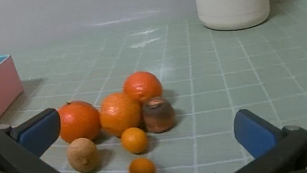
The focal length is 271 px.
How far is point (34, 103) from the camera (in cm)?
32.3
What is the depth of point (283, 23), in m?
0.389
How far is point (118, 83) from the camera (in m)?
0.331
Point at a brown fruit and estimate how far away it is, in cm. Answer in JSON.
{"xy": [158, 114], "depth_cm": 22.1}
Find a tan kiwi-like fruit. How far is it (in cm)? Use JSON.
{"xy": [83, 154], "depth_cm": 18.8}
